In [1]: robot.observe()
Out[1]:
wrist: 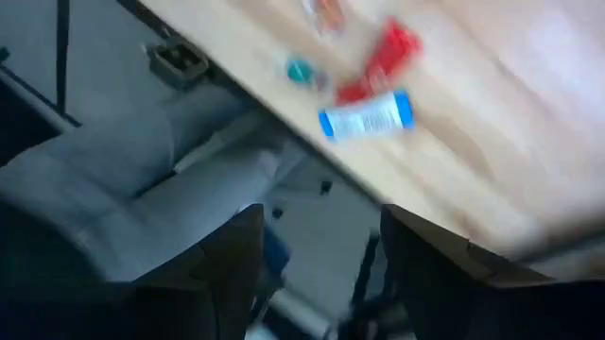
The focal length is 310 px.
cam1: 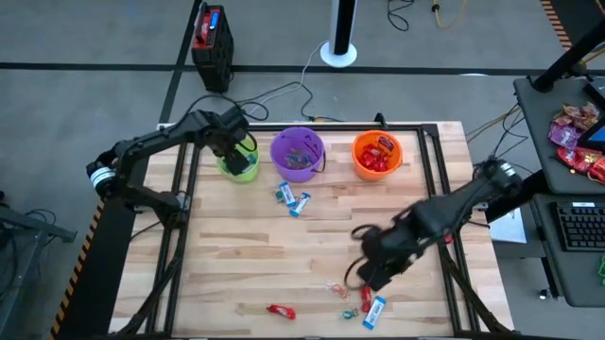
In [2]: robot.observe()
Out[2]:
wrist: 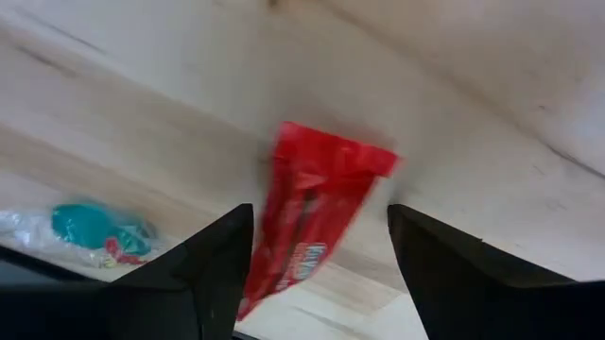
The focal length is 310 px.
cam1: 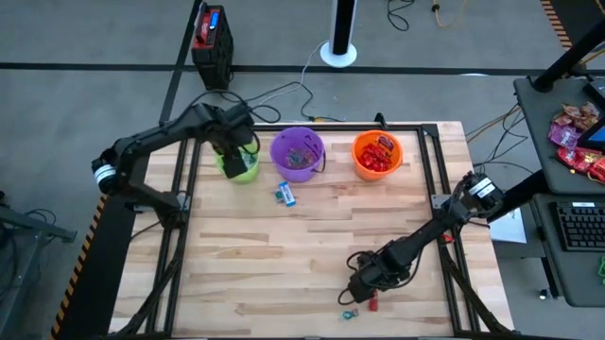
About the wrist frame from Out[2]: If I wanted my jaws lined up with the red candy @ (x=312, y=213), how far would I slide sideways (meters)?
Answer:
Left: 0.007 m.
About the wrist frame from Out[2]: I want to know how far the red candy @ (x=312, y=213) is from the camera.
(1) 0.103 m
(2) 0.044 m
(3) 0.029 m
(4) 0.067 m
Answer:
1
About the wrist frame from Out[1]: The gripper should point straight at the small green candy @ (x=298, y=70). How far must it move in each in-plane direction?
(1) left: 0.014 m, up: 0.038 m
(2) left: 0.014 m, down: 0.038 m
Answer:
1
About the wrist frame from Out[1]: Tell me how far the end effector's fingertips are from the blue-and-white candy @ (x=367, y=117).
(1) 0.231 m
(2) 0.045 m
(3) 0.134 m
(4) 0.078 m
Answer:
1
